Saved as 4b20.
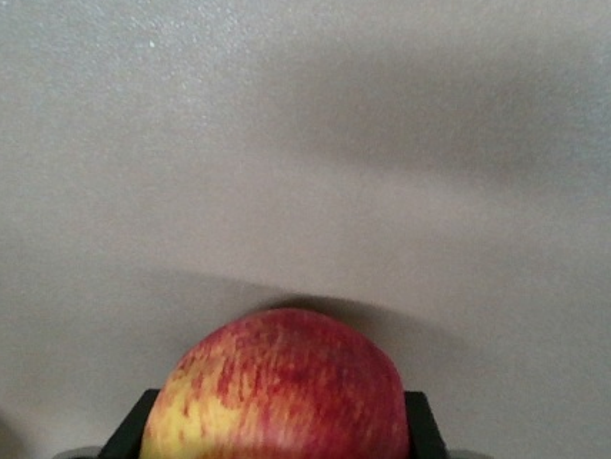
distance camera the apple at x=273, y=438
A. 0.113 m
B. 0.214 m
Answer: A
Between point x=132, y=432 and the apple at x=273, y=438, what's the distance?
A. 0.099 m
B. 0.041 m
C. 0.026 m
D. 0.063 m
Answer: B
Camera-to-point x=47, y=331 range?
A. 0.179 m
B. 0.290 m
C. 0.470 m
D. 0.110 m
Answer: A
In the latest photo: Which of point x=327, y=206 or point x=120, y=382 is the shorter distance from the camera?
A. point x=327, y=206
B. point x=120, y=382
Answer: A
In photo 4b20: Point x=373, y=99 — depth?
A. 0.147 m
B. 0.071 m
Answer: A
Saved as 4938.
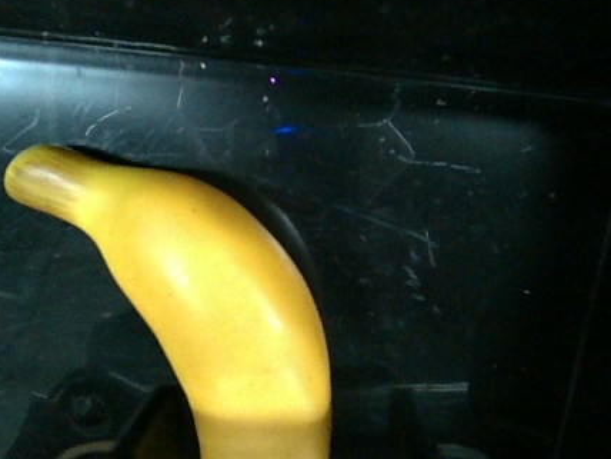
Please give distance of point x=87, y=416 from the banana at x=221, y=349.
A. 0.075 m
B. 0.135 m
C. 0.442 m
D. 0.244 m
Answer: A
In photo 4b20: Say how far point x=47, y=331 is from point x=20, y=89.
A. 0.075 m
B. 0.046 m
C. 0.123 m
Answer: A
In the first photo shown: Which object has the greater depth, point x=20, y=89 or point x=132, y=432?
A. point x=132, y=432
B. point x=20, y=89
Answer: B
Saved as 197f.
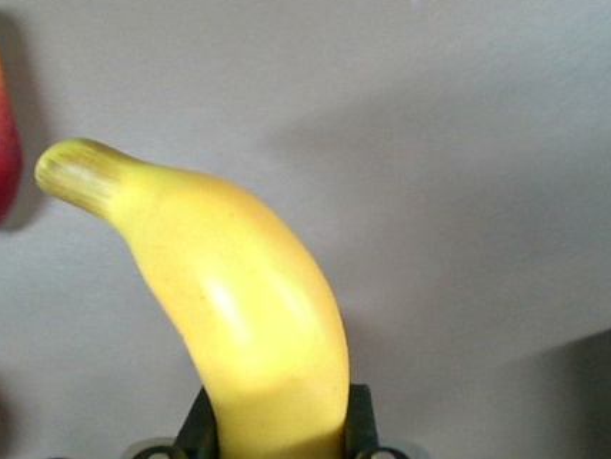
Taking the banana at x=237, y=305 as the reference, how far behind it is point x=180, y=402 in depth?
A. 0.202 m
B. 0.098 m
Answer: A
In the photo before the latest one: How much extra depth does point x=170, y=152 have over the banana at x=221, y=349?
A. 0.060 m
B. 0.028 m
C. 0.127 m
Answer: B
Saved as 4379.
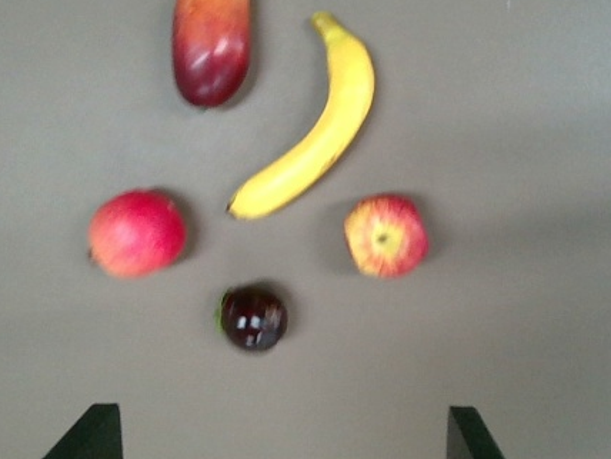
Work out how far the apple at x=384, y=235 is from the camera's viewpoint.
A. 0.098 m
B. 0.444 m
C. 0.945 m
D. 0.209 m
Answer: B
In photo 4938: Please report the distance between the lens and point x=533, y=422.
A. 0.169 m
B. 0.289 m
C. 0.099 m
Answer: A
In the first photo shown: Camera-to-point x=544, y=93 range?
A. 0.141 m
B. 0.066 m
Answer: A
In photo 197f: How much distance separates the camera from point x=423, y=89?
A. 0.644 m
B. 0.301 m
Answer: B
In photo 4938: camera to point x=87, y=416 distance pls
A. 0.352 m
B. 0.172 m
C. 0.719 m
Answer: B
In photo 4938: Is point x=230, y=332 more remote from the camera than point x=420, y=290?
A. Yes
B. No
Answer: B
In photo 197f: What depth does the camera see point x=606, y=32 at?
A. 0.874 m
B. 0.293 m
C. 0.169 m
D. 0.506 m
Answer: B
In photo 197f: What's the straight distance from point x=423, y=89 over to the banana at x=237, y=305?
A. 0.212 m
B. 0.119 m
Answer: A
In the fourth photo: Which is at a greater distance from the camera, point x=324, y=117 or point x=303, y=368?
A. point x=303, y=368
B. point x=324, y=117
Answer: A
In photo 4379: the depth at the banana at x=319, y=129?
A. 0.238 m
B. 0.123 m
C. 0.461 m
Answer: C
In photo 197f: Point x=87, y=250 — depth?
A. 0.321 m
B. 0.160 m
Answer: A
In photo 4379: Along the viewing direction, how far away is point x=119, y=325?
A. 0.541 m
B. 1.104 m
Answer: A
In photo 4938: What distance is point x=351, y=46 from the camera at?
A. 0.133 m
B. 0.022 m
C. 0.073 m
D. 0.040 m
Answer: A
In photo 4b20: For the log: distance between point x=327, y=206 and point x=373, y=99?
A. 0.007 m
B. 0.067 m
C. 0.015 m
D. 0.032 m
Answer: D
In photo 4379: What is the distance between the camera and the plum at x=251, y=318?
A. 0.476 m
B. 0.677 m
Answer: A
